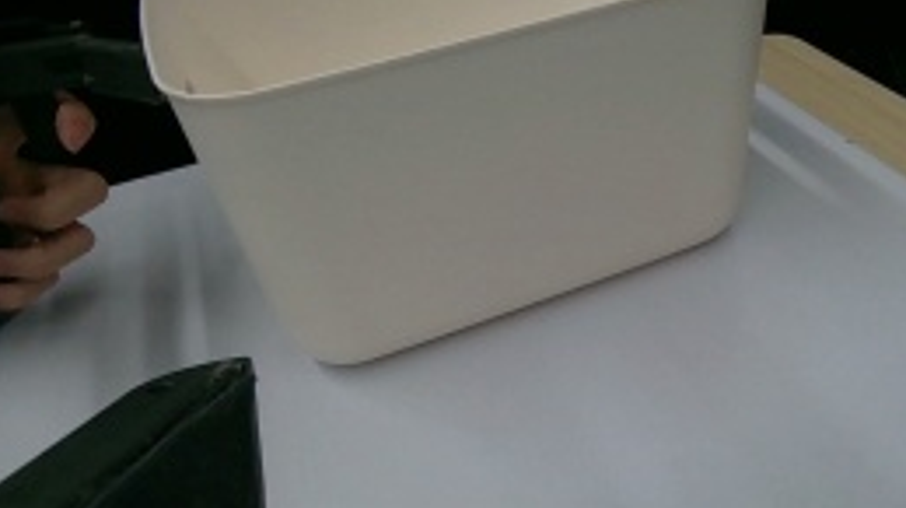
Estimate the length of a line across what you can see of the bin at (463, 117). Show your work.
True span ≈ 23.4 cm
Edge pixels: (207, 173), (757, 50)
Apparent span = √((757 - 207)² + (173 - 50)²) = 564 px
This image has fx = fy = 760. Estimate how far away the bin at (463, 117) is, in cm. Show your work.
Distance = focal length × true span / apparent span = 760 × 23.4 / 564 = 31.5 cm
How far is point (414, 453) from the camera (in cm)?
32.8
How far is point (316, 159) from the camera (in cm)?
28.0
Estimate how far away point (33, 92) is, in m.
0.341
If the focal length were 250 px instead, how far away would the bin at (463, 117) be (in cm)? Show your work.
Distance = focal length × true span / apparent span = 250 × 23.4 / 564 = 10.4 cm
